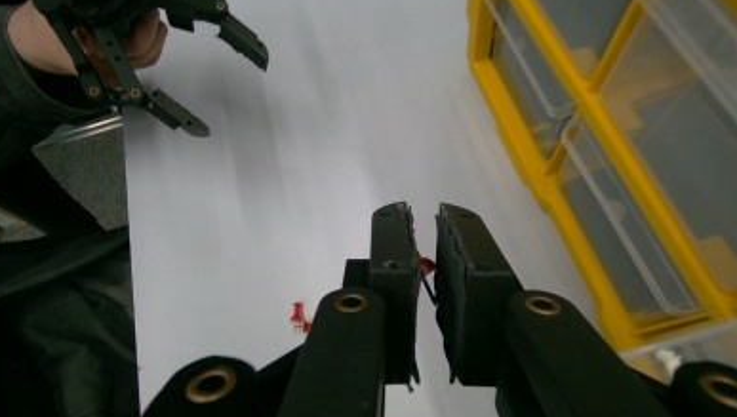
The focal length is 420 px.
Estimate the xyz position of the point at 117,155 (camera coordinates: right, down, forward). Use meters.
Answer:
(-0.750, -0.160, 1.252)

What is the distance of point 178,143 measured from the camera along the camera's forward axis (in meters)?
0.40

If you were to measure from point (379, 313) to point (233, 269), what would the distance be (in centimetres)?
29.6

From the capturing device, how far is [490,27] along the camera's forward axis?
0.33m

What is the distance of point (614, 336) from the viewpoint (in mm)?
259

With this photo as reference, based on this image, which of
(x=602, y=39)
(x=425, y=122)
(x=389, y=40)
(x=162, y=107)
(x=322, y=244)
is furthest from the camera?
(x=389, y=40)

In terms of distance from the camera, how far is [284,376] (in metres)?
0.06

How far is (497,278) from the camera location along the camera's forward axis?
73 millimetres

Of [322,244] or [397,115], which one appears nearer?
[322,244]

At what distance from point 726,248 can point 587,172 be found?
0.263 ft

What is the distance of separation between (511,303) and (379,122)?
0.32 m

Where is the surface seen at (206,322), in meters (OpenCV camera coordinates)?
(-0.125, 0.089, 0.325)

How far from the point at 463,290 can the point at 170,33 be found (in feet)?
1.65

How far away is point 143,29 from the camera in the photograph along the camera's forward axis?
29.7 centimetres

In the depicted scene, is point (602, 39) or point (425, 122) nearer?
point (602, 39)

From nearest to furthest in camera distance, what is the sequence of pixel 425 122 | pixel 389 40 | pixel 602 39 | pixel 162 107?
pixel 602 39 < pixel 162 107 < pixel 425 122 < pixel 389 40

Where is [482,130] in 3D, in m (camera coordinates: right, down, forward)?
(0.100, -0.068, 0.358)

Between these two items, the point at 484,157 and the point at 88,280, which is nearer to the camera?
the point at 484,157

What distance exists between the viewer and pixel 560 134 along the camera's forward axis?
26.7cm

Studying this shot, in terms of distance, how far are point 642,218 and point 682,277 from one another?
33 mm

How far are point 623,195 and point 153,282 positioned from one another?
343mm

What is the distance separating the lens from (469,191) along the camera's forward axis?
337 mm

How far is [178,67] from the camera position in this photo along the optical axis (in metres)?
0.44
